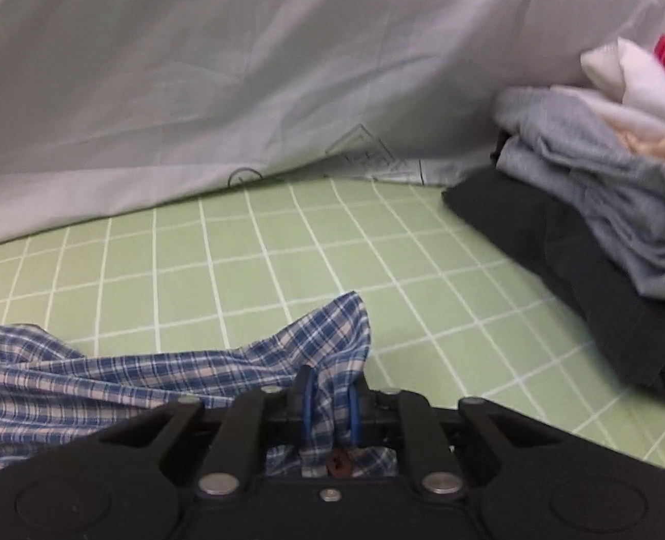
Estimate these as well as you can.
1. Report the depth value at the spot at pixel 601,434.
approximately 16.6 cm
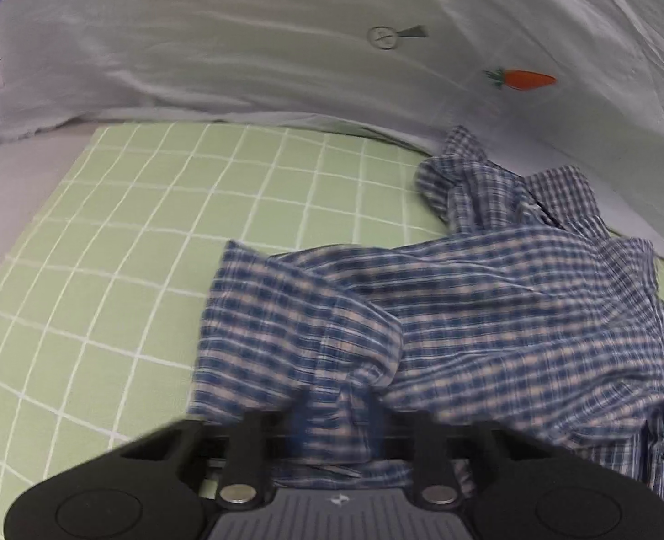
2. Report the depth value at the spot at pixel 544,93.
approximately 27.7 cm
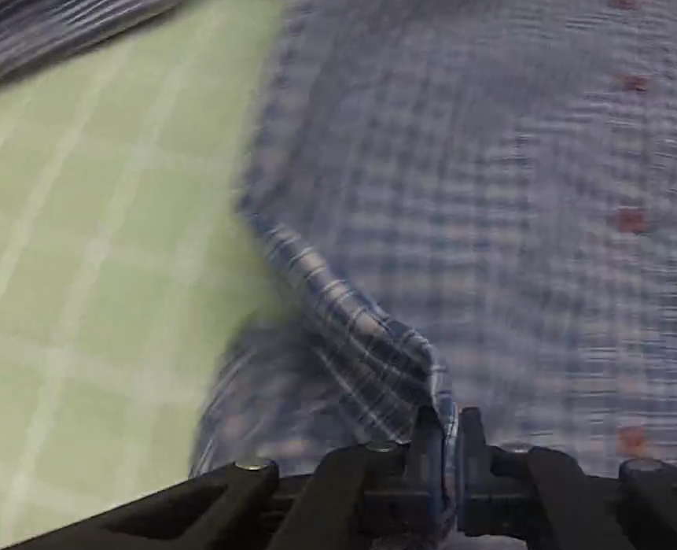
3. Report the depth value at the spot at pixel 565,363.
approximately 21.3 cm
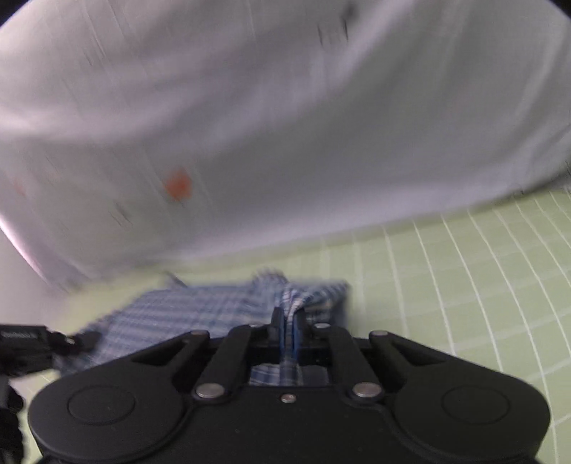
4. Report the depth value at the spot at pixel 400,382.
approximately 5.8 cm
